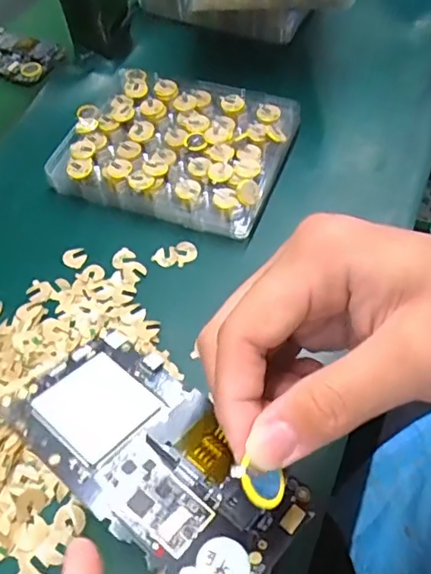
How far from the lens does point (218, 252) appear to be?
1.379ft

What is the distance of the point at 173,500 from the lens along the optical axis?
0.219 metres

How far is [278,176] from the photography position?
44.0cm

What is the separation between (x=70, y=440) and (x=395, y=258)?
0.482 ft

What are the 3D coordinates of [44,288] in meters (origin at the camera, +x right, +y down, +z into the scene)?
(-0.123, 0.001, 0.402)

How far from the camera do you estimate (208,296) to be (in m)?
0.397

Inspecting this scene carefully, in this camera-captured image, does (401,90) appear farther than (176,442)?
Yes

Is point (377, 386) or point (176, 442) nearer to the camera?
point (377, 386)

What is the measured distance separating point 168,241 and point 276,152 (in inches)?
4.53

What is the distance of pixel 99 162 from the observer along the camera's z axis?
17.55 inches

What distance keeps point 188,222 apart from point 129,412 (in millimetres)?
209

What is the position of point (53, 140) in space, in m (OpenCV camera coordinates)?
(-0.141, -0.127, 0.482)

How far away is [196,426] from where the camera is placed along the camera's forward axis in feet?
0.777

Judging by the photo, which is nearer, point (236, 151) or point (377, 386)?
point (377, 386)

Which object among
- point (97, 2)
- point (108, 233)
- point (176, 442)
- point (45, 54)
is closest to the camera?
point (176, 442)

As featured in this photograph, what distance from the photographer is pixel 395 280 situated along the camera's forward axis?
0.185 meters

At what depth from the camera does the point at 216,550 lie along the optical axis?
0.684 ft

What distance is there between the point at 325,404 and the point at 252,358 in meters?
0.029

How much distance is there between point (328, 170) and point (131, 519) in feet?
1.105

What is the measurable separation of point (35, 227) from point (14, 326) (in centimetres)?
9.6

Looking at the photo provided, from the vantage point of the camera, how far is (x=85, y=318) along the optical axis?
15.19 inches

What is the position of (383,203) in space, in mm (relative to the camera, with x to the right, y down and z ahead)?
(136, -67, 443)

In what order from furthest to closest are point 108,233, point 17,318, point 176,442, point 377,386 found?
point 108,233, point 17,318, point 176,442, point 377,386
